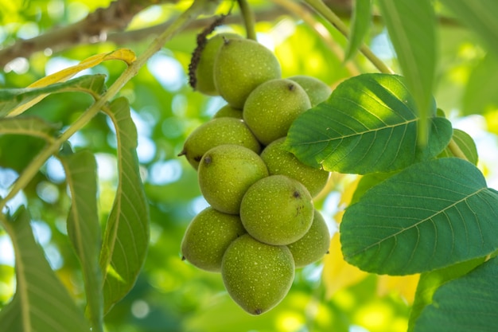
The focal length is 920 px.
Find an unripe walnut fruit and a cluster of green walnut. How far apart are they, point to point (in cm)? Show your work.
Unripe walnut fruit: at (243, 69), depth: about 59.6 cm
Cluster of green walnut: at (253, 174), depth: about 54.0 cm
Offset across the image: about 6.7 cm
Depth offset = 59.6 - 54.0 = 5.6 cm
Total distance = sqrt(offset across the image^2 + depth offset^2) = sqrt(6.7^2 + 5.6^2) = 8.7 cm
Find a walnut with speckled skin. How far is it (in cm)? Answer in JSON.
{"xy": [257, 274], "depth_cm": 52.2}
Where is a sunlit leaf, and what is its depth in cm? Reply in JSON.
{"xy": [124, 213], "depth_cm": 54.5}
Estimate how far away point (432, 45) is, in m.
0.407
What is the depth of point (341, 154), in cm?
52.9
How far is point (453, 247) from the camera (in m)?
0.484
